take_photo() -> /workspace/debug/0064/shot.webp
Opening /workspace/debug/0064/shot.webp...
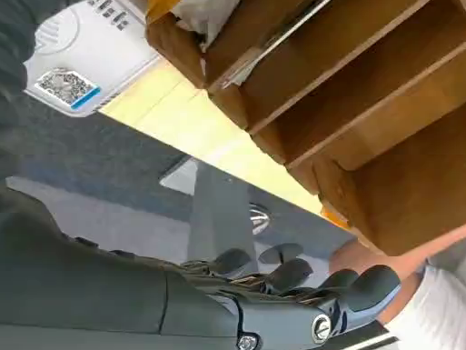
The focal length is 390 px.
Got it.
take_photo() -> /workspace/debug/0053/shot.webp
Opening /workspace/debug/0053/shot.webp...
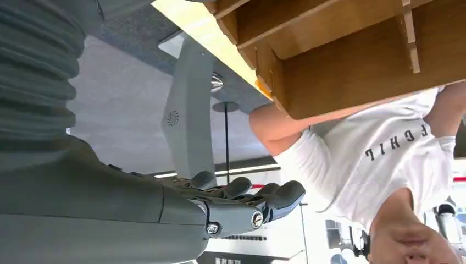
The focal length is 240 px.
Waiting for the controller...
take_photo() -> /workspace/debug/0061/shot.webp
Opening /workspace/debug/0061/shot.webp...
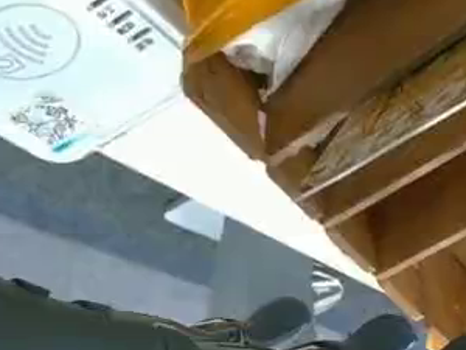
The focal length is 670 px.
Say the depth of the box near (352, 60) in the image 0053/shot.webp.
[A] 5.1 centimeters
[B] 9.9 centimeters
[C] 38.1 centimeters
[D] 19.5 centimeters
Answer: D
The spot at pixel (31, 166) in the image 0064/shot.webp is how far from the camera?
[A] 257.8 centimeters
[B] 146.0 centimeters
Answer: B
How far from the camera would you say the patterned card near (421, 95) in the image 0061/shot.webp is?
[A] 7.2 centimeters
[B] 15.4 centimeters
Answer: B
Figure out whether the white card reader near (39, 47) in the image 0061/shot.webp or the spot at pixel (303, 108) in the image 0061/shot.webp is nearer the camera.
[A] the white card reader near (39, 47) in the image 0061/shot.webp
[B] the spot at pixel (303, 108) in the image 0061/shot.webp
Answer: B
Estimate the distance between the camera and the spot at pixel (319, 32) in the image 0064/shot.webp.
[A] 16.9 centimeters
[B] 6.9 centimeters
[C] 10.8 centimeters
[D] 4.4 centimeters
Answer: A
